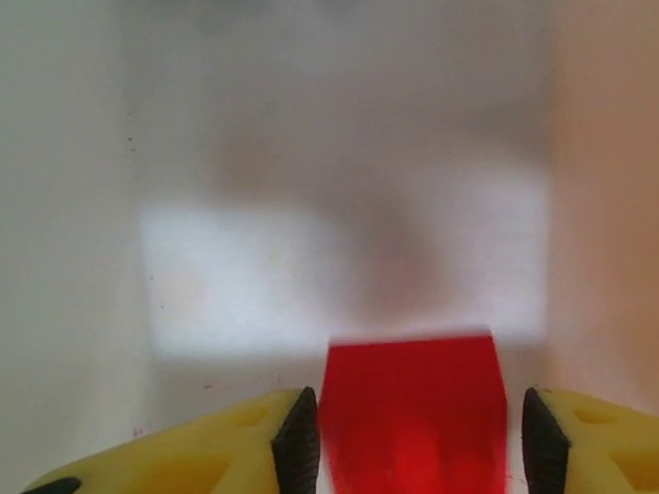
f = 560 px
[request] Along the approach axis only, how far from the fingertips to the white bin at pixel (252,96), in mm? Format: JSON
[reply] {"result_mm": 55}
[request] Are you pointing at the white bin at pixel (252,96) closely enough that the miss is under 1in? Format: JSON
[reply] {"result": false}
